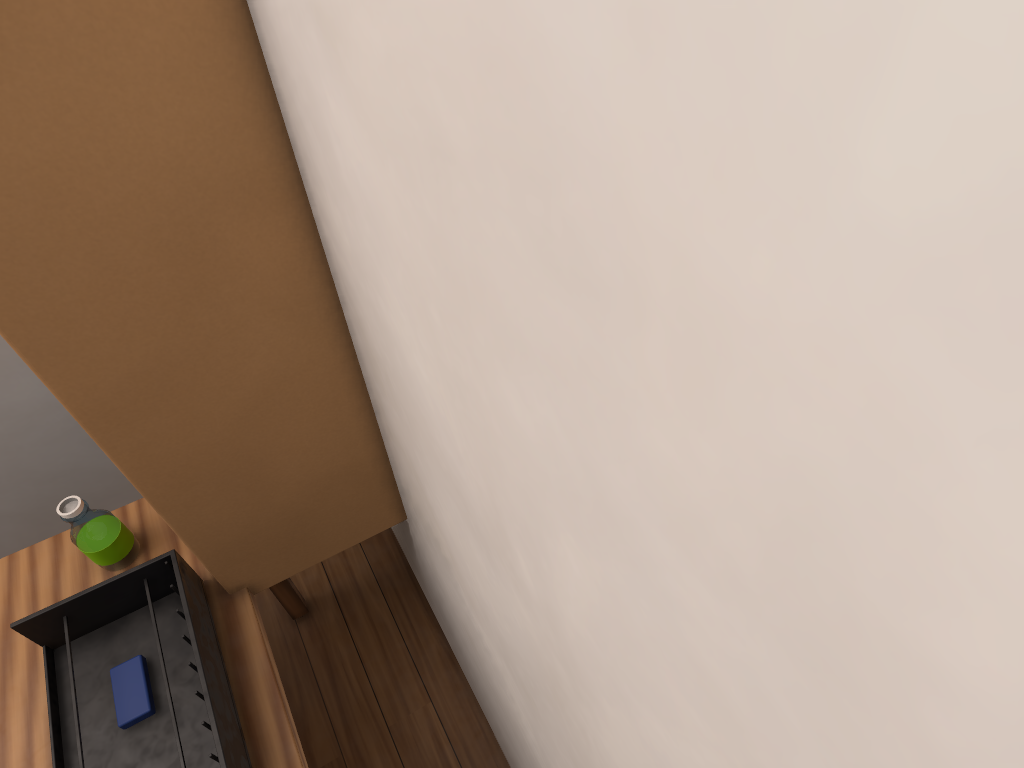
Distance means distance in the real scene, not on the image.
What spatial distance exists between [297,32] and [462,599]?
0.942 m

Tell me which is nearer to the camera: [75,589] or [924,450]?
[924,450]

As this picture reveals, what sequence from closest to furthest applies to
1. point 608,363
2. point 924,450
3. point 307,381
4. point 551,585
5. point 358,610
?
point 924,450, point 608,363, point 551,585, point 307,381, point 358,610

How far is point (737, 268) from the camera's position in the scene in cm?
18.6

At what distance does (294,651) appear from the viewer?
205.1 centimetres

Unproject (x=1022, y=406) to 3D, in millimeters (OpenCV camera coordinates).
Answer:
(101, 4, 129)

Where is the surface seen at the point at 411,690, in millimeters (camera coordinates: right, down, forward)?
(-303, 925, 1963)

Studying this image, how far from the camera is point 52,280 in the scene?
2.593 feet

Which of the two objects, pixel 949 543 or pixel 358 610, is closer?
pixel 949 543

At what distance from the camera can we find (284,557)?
140.2 cm

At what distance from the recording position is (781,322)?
0.179m

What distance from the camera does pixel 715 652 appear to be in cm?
30.4

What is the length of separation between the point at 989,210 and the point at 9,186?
0.880 metres

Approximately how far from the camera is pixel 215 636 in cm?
131.9

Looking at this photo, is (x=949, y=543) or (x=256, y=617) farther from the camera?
(x=256, y=617)

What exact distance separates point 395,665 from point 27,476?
4.211 feet

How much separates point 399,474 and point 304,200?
0.595 metres

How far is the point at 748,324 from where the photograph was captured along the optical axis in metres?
0.192

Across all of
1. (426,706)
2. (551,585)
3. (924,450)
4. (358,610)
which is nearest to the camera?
(924,450)

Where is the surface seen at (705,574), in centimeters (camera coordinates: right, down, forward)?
(8.4, 8.2, 28.1)

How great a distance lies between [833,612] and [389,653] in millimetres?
2041

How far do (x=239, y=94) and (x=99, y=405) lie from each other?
492mm

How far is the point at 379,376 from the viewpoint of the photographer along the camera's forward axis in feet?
3.180
